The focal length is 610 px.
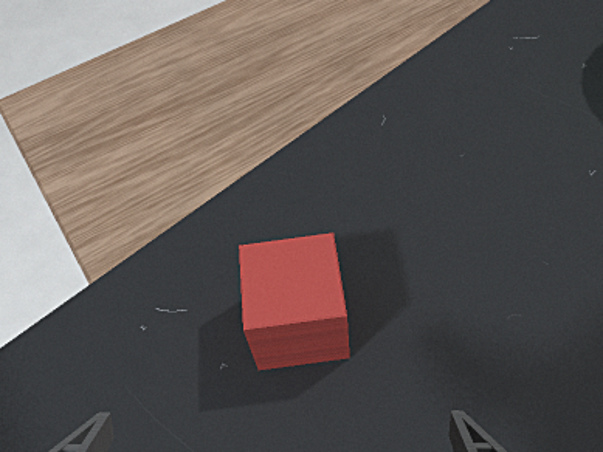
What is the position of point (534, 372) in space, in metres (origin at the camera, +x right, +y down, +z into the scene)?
(0.086, 0.054, 0.221)

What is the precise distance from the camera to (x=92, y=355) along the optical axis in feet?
0.795

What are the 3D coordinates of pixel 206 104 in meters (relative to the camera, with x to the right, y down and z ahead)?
(-0.050, -0.064, 0.326)

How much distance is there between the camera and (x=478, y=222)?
0.264m

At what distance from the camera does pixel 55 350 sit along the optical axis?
0.245 metres

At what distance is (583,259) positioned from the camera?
24.8cm

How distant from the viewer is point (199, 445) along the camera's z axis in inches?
8.52

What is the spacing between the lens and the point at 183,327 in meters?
0.246

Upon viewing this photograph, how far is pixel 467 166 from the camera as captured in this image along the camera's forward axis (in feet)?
0.930

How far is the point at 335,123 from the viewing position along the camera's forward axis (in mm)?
308
